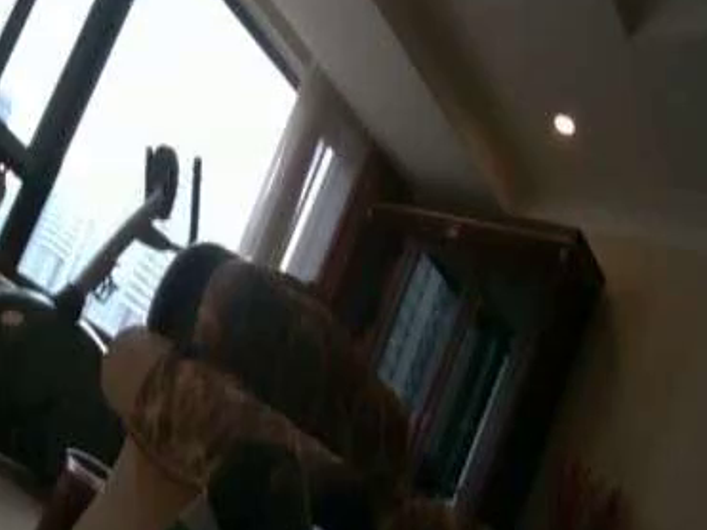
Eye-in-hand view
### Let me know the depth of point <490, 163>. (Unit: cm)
400.8 centimeters

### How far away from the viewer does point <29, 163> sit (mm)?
3196 millimeters

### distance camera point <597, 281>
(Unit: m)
3.643 meters

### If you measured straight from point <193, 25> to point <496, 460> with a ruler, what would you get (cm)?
261.9 centimeters

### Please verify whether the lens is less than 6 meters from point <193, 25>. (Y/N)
Y

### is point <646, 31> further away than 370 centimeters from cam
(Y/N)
N

